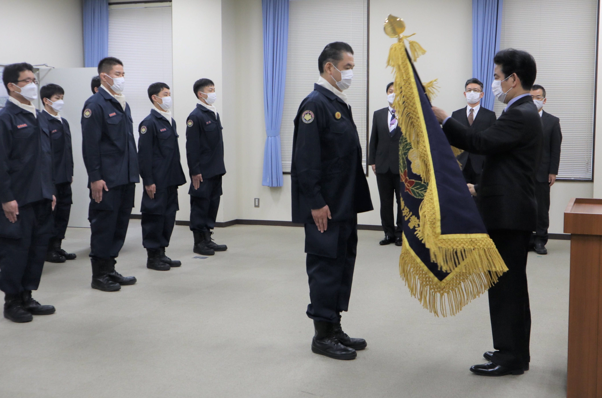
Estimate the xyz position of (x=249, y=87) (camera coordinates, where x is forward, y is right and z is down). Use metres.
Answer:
(6.92, -0.67, -1.46)

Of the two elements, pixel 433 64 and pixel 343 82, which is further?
pixel 433 64

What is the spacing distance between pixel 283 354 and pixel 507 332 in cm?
105

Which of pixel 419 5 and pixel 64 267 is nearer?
pixel 64 267

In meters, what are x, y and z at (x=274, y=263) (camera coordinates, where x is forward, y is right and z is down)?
(4.70, -0.23, 0.57)

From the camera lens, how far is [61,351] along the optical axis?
2.65 m

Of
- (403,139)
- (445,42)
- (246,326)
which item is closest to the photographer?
(403,139)

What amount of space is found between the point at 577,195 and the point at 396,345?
4.05 metres

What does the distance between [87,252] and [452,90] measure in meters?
4.34

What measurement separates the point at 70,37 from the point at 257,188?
3.43m

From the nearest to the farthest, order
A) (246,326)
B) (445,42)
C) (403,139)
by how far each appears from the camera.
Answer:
1. (403,139)
2. (246,326)
3. (445,42)

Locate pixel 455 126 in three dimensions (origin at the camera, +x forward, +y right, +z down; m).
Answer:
(2.27, 0.67, -0.31)

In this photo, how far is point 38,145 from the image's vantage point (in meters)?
3.18

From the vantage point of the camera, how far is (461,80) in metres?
6.09

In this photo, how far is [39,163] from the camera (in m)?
3.16

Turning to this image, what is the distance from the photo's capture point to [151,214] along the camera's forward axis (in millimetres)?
4469

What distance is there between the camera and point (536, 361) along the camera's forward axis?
252 cm

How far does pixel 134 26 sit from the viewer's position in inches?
289

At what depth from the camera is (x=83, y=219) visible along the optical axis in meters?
6.39

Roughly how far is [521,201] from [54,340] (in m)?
2.43

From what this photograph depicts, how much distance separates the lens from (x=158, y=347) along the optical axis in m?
2.70

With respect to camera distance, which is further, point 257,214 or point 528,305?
point 257,214

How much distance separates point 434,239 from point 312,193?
0.61m
